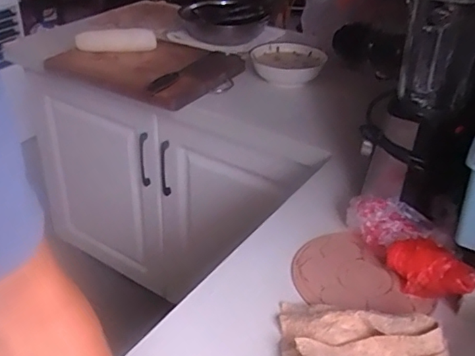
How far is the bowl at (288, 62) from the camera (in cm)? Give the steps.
Endpoints: (250, 58), (327, 58)
Actual size ~ 18.3 cm
Size in pixels = 327 - 250 = 77 px
Focal length ~ 520 px
Depth = focal length * actual size / size in pixels = 520 * 18.3 / 77 = 123.6 cm
